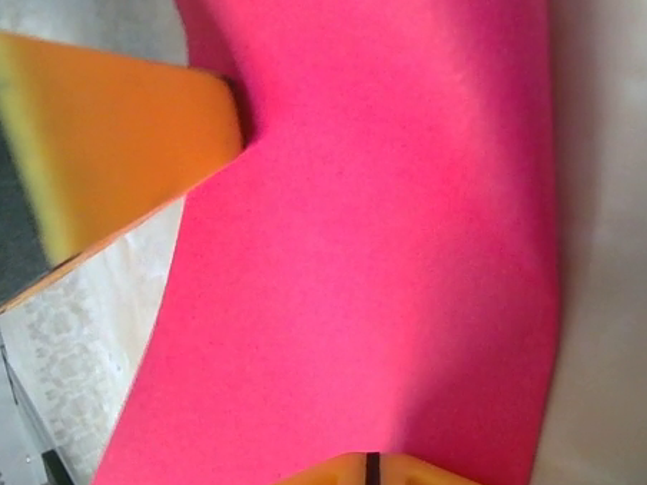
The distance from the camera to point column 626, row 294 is 5.6 cm.
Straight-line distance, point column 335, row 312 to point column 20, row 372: 58.2 cm.
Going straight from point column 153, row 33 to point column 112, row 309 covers 12.7 cm.
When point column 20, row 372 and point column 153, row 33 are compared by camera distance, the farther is point column 20, row 372.
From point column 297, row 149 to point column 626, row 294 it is 5.7 cm.
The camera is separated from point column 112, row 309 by 22.9 cm.
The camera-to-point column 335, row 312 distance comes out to 9.7 cm.
